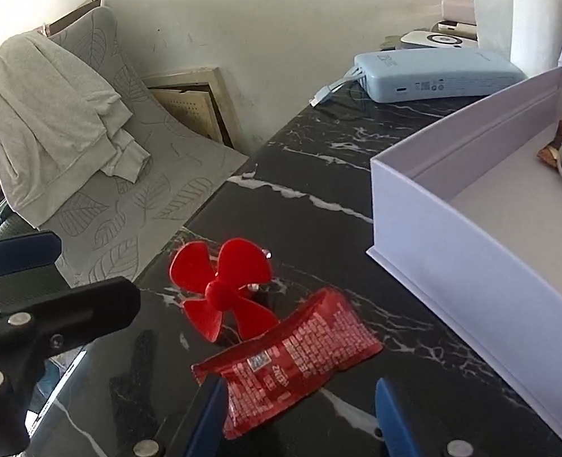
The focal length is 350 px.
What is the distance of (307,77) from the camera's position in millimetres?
627

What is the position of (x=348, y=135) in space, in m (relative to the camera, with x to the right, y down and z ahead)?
(0.049, -0.071, 0.251)

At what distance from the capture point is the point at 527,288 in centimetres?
8.5

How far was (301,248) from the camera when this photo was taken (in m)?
0.185

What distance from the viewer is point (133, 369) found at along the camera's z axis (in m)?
0.157

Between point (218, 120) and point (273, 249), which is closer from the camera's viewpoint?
point (273, 249)

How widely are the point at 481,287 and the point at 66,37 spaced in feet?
2.952

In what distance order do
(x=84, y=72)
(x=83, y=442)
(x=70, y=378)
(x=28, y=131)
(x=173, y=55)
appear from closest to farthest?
(x=83, y=442) < (x=70, y=378) < (x=28, y=131) < (x=84, y=72) < (x=173, y=55)

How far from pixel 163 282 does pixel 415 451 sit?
16.3 centimetres

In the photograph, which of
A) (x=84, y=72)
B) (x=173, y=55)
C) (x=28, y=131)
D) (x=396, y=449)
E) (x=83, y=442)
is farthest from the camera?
(x=173, y=55)

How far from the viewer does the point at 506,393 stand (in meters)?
0.107

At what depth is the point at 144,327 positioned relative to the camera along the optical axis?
17.4 centimetres

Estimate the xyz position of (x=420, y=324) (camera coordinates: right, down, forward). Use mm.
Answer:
(61, 41, 139)

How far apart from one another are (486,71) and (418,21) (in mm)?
250

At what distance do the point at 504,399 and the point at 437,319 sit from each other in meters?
0.047

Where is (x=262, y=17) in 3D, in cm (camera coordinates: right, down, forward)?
(-4.1, -41.0, 58.0)

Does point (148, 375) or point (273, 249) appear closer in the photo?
point (148, 375)

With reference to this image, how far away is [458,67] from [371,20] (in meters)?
0.292

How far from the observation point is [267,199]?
0.720 feet

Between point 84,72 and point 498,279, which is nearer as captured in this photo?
point 498,279

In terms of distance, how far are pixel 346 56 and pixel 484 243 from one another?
0.550m

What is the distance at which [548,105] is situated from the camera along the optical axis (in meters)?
0.195

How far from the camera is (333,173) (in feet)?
0.730
